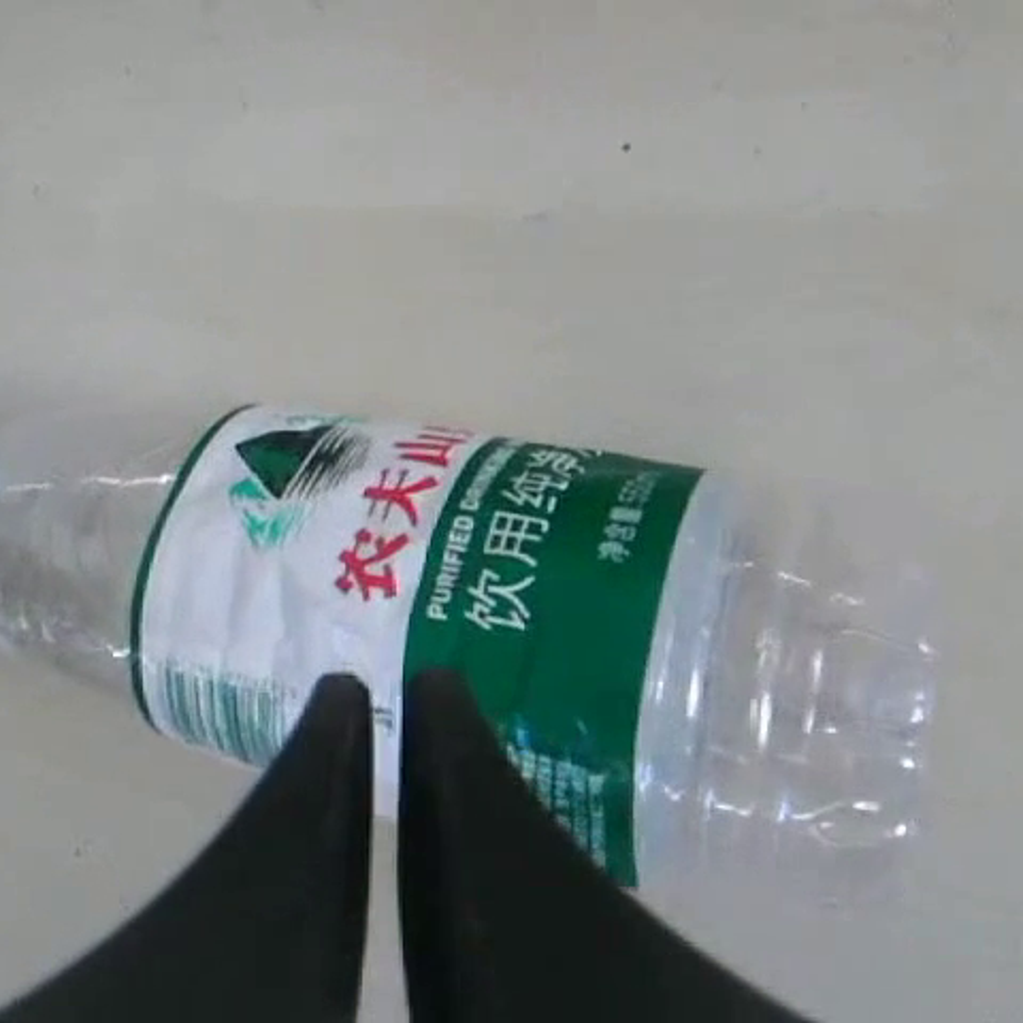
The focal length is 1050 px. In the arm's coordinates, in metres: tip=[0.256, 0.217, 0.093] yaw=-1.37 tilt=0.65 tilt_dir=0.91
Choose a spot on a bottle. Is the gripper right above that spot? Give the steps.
Bottle: pixel (563, 578)
Going straight down, the gripper lands at: (488, 717)
Gap right in the image ≈ 0.011 m
Gap up in the image ≈ 0.020 m
Image right, in the arm's axes = (cos(yaw), sin(yaw)) = (cos(-1.37), sin(-1.37)) = (0.199, -0.980)
Image up, in the arm's axes = (-sin(yaw), cos(yaw)) = (0.980, 0.199)
Move = gap right × image right + gap up × image up = 0.011 × (0.199, -0.980) + 0.020 × (0.980, 0.199) = (0.022, -0.007) m
Target = tip + move = (0.256, 0.217) + (0.022, -0.007) = (0.278, 0.210) m
Distance to move = √(0.022² + (-0.007)²) = 0.023 m
Lined up (within 0.02 m)? 0.023 ≥ 0.02, so no
